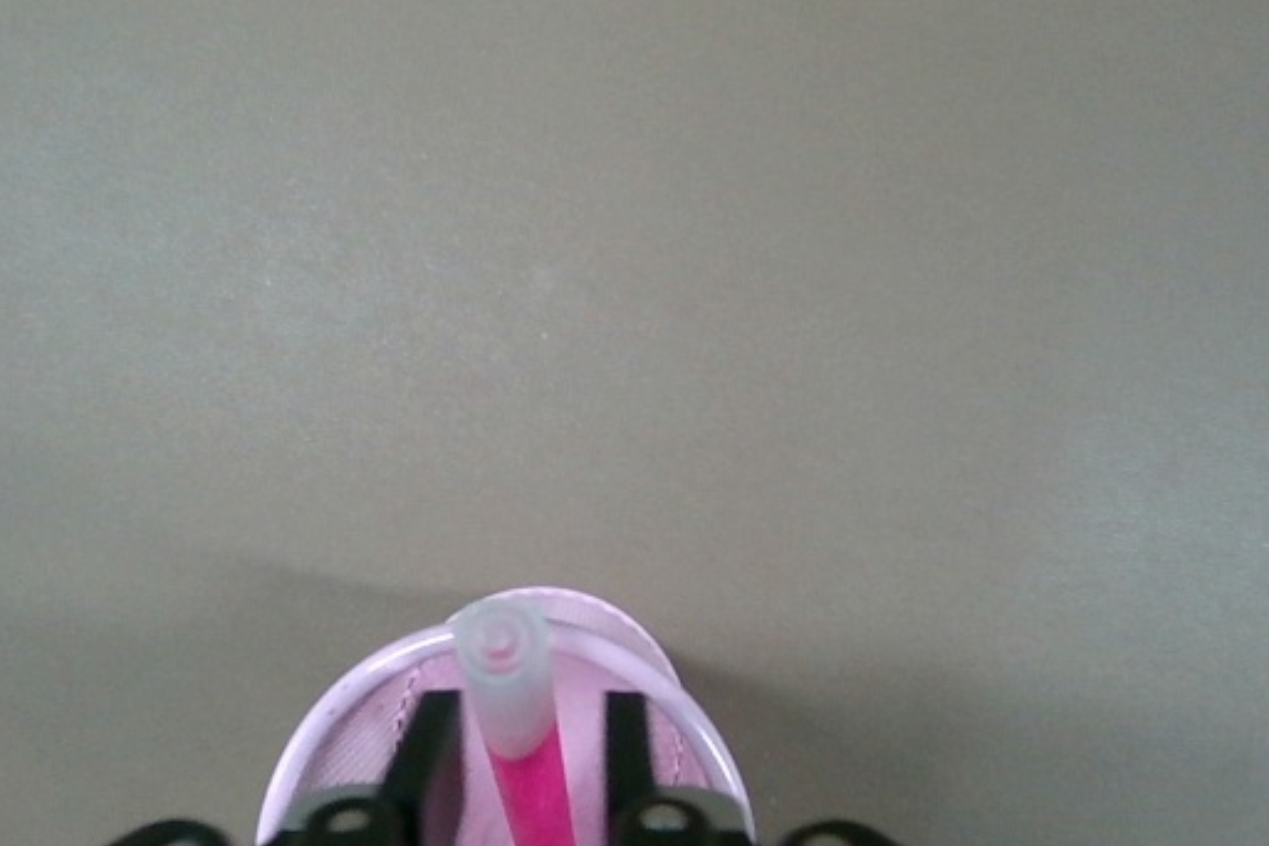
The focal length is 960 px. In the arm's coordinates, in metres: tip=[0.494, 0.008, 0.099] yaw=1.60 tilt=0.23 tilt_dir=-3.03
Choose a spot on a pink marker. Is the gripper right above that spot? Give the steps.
Pink marker: at (503, 639)
Spot straight below the gripper: (533, 783)
Offset right in the image ≈ -0.002 m
Offset up in the image ≈ 0.027 m
Image right, in the arm's axes = (cos(yaw), sin(yaw)) = (cos(1.60), sin(1.60)) = (-0.029, 1.000)
Image up, in the arm's axes = (-sin(yaw), cos(yaw)) = (-1.000, -0.029)
Move = offset right · image right + offset up · image up = -0.002 · (-0.029, 1.000) + 0.027 · (-1.000, -0.029) = (-0.027, -0.003) m
New position = tip + move = (0.494, 0.008) + (-0.027, -0.003) = (0.467, 0.005) m
Length of the move = √((-0.027)² + (-0.003)²) = 0.027 m
Lined up (within 0.02 m)? 0.027 ≥ 0.02, so no
